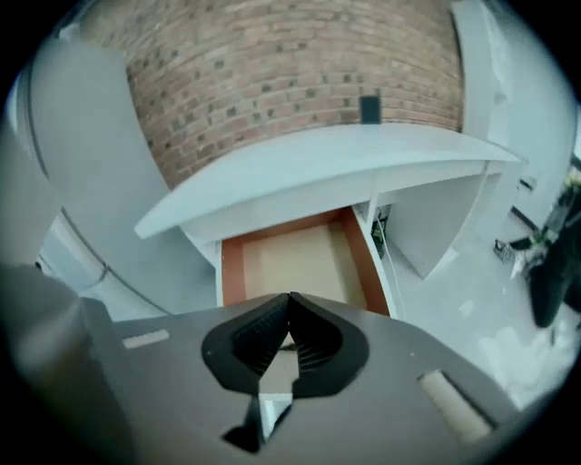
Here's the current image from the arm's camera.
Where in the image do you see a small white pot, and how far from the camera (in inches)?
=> can't see any small white pot
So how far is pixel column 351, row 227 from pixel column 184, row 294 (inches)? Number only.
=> 28.2
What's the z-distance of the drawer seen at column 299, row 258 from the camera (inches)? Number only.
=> 14.2
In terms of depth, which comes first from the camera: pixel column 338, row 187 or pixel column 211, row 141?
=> pixel column 338, row 187
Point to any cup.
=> not in view
